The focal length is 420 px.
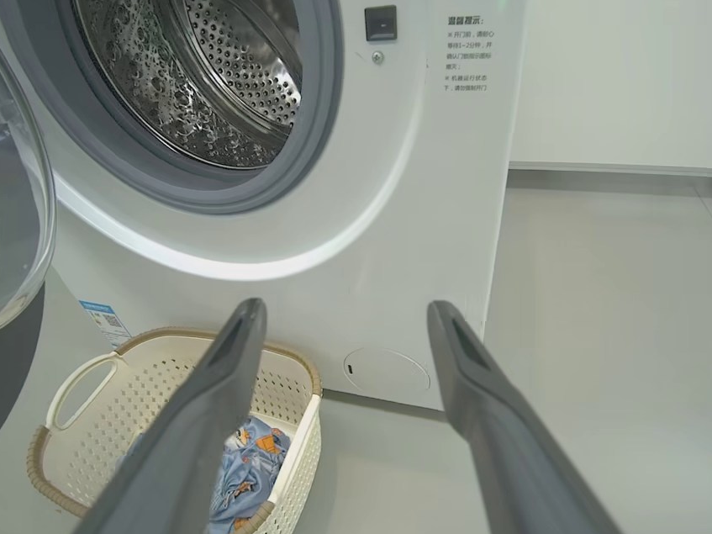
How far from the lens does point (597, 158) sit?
2.852ft

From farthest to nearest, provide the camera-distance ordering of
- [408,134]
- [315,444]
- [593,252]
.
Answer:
1. [593,252]
2. [315,444]
3. [408,134]

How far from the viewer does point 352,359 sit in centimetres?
48.7

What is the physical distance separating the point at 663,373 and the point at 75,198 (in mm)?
756

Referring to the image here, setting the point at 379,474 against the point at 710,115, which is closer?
the point at 379,474

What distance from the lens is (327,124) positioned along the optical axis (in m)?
0.328

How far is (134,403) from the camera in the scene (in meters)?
0.505

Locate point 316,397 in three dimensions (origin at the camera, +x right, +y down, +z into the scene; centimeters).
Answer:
(-3.9, 12.8, 40.5)

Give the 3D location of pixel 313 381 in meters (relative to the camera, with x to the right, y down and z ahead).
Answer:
(-0.044, 0.119, 0.428)

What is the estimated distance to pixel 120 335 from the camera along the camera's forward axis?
1.959 feet

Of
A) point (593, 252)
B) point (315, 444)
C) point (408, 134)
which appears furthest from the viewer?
point (593, 252)

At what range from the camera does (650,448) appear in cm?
48.8

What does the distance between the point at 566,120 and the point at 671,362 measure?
0.490 m

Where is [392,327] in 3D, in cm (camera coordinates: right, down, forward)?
(3.7, 6.3, 43.5)

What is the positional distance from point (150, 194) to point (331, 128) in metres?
0.211

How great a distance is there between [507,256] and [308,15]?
61.3 cm

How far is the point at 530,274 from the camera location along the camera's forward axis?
0.744m

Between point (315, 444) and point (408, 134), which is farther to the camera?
point (315, 444)

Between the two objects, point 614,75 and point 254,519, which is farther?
point 614,75

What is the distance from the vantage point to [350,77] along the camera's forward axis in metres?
0.304

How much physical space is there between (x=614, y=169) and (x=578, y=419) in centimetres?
58.1

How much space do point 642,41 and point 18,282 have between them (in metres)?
0.956

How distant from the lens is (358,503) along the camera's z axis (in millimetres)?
462
